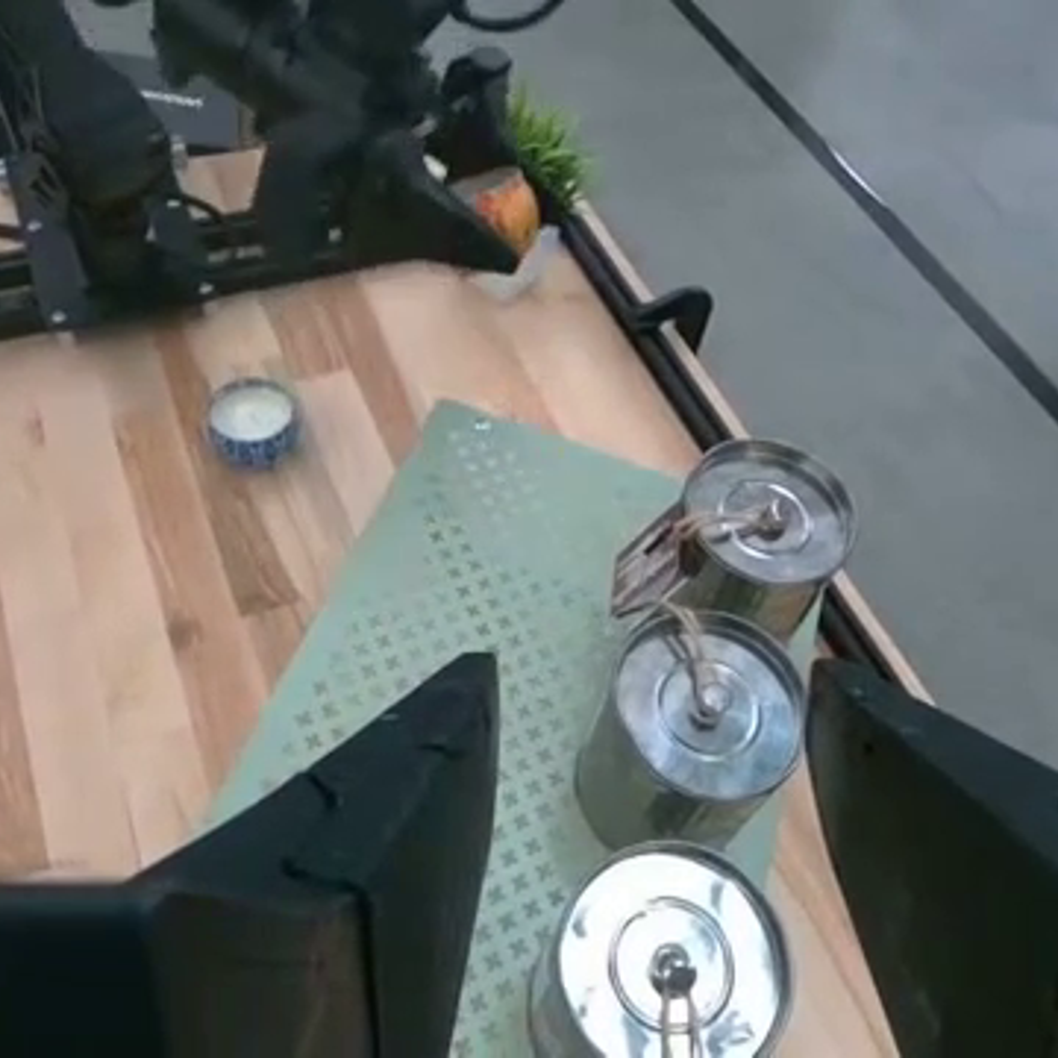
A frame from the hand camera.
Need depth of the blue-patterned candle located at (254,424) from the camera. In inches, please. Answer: 25.6 in
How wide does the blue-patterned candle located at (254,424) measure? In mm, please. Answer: 61 mm
